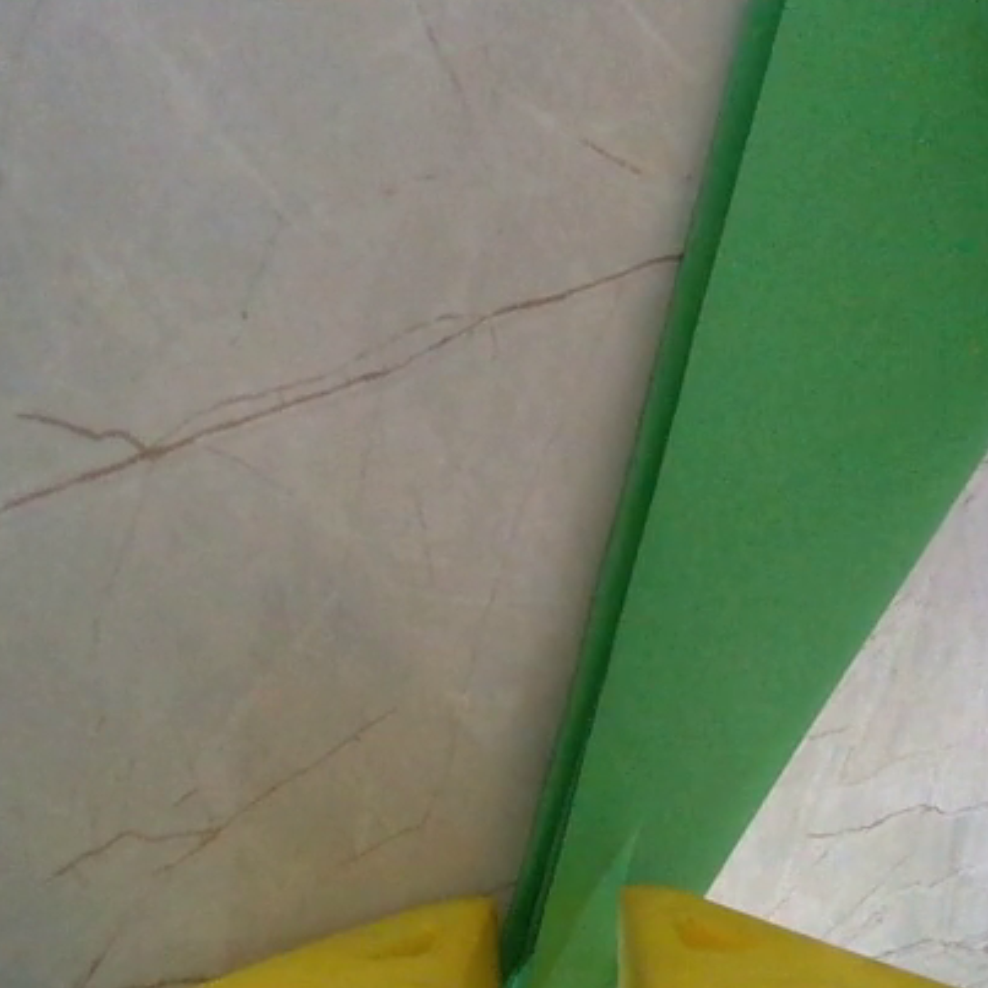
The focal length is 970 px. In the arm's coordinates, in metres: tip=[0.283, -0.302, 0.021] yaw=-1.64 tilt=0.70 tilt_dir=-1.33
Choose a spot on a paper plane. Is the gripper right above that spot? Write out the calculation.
Paper plane: at (851, 474)
Going straight down, the gripper lands at: (544, 933)
Offset right in the picture ≈ 0.034 m
Offset up in the picture ≈ 0.042 m
Picture right, in the arm's axes = (cos(yaw), sin(yaw)) = (cos(-1.64), sin(-1.64)) = (-0.069, -0.998)
Picture up, in the arm's axes = (-sin(yaw), cos(yaw)) = (0.998, -0.069)
Move = offset right × picture right + offset up × picture up = 0.034 × (-0.069, -0.998) + 0.042 × (0.998, -0.069) = (0.040, -0.037) m
New position = tip + move = (0.283, -0.302) + (0.040, -0.037) = (0.323, -0.339) m
Distance to move = √(0.040² + (-0.037)²) = 0.054 m
Lined up (within 0.02 m)? 0.054 ≥ 0.02, so no
